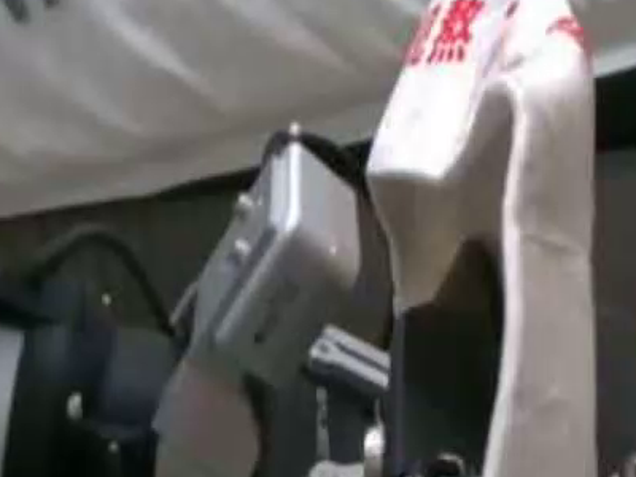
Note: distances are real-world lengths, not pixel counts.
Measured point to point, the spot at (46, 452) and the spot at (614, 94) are 31.3 in apart.
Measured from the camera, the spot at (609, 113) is 35.7 in away.
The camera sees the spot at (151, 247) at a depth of 38.3 in.
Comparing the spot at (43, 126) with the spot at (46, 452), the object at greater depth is the spot at (43, 126).
